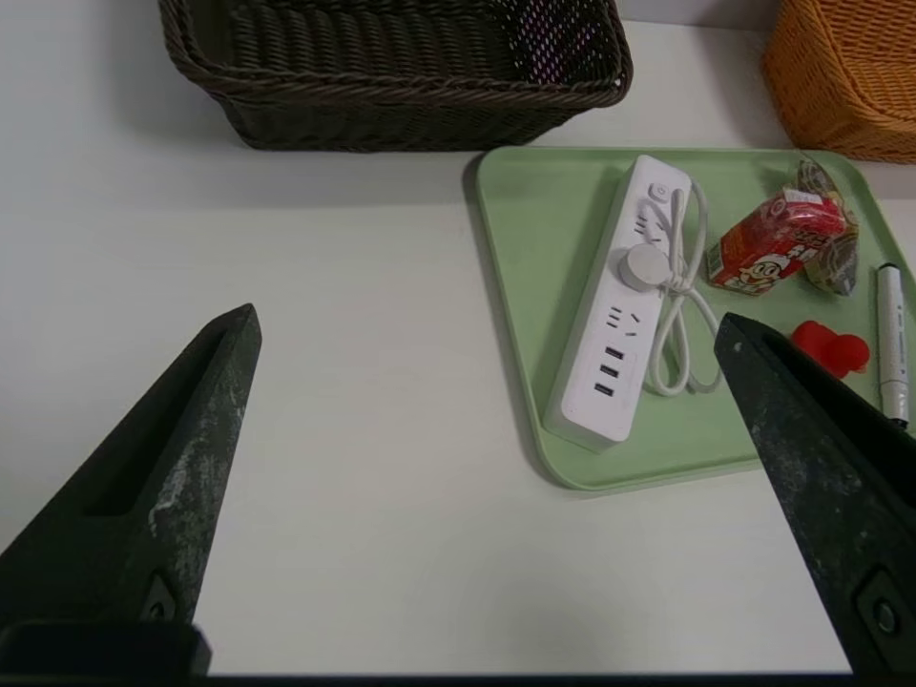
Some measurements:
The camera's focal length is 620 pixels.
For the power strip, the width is 2.1 in.
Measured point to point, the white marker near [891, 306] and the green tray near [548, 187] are 11.9 in apart.
